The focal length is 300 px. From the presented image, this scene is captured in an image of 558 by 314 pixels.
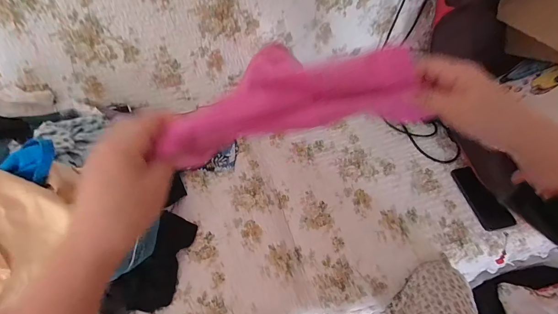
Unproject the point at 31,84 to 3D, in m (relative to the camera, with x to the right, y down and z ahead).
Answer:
(-0.536, -0.157, 0.645)

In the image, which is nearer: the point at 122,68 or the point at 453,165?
the point at 122,68

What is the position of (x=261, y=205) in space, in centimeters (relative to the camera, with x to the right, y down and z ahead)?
(-4.2, 11.9, 73.5)

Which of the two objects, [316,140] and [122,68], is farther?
[316,140]

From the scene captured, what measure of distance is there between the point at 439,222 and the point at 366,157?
0.770 feet

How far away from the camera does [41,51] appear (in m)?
0.619

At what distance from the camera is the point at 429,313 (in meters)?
0.544

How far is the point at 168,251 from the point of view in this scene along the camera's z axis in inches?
25.25

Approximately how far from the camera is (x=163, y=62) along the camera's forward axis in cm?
69.5

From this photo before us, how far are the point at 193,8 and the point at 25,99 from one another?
410mm

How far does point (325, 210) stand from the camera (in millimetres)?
732

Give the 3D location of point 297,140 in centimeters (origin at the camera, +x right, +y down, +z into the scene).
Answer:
(5.1, -4.7, 84.3)

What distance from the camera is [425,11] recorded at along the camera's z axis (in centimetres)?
80.6

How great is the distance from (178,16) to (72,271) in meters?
0.604

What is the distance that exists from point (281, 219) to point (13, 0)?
699mm

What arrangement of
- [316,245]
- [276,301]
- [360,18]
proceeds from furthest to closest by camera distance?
[360,18] > [316,245] > [276,301]

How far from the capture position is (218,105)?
0.273m

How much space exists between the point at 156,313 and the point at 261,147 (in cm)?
45.9

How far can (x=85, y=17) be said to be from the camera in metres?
0.607

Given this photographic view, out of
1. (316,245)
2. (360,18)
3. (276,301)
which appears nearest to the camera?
(276,301)

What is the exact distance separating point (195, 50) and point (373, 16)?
18.25 inches

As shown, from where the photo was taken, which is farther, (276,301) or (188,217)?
(188,217)

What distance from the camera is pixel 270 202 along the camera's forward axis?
0.746 m
